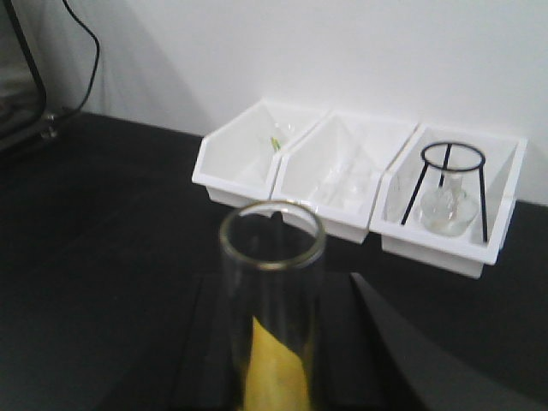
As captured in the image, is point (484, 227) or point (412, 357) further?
point (484, 227)

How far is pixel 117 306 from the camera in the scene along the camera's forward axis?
0.58 meters

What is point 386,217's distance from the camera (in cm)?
58.6

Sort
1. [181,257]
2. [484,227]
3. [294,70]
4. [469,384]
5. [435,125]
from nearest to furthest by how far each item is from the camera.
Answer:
[469,384] < [484,227] < [181,257] < [435,125] < [294,70]

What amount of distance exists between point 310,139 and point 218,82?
0.956ft

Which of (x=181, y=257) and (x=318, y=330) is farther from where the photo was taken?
(x=181, y=257)

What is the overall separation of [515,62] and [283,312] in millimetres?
638

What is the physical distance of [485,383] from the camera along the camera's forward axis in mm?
70

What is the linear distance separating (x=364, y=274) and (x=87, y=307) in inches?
14.97

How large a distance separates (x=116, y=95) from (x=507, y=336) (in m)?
0.98

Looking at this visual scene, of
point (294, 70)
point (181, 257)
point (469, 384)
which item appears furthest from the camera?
point (294, 70)

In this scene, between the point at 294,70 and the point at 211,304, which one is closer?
the point at 211,304

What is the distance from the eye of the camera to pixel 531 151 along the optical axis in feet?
2.11

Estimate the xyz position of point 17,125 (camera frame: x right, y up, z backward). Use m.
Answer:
(-0.599, 0.159, -0.997)

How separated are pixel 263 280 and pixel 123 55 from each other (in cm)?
102.7

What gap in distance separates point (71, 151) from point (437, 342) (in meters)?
0.87

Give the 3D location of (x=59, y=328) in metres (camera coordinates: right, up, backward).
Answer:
(-0.279, -0.176, -0.556)

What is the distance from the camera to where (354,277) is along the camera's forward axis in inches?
4.29

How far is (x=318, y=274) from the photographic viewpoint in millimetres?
93

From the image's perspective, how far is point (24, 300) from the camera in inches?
23.76

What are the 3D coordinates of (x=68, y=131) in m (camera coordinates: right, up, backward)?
(-0.528, 0.159, -1.093)

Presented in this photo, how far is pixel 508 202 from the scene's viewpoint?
515mm

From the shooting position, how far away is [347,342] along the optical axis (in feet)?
0.29
